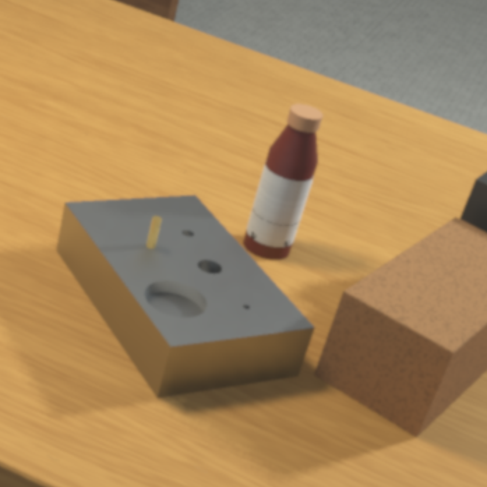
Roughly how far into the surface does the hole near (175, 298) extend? Approximately 0.4 in.
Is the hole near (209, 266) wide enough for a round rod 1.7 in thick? Nope.
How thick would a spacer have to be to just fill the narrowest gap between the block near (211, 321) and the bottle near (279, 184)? Approximately 2.2 in.
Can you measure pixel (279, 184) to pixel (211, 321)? Approximately 8.3 in.
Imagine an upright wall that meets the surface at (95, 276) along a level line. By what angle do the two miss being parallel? Approximately 0°.
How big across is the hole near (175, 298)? Approximately 2.0 in.
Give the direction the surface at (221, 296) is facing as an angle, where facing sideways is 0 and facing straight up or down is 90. Approximately 90°.
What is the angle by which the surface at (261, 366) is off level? Approximately 90°.
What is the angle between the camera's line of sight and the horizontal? Approximately 29°.
